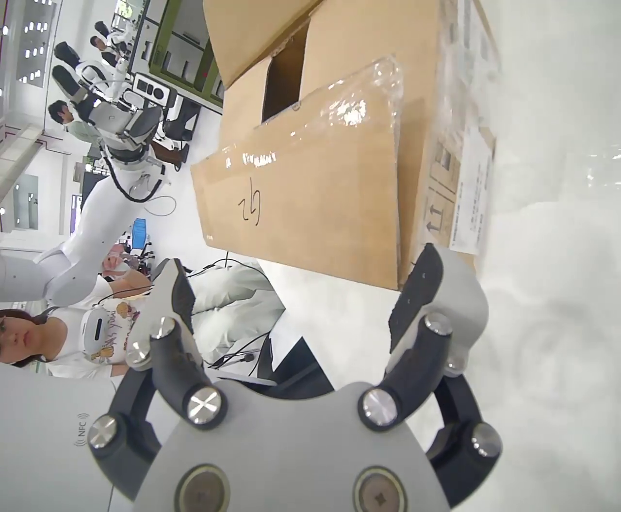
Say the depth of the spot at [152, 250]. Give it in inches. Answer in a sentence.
The depth of the spot at [152, 250] is 145.2 in.

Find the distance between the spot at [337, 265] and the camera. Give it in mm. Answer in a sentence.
From the lens, the spot at [337, 265] is about 163 mm away.

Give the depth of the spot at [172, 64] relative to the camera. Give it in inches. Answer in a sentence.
The spot at [172, 64] appears at a camera distance of 57.5 in.

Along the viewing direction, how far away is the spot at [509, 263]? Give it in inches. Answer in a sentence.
The spot at [509, 263] lies at roughly 8.1 in from the camera.

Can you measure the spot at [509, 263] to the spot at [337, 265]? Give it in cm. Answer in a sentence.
The direct distance between the spot at [509, 263] and the spot at [337, 265] works out to 17.9 cm.

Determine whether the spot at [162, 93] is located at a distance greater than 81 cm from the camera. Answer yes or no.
No

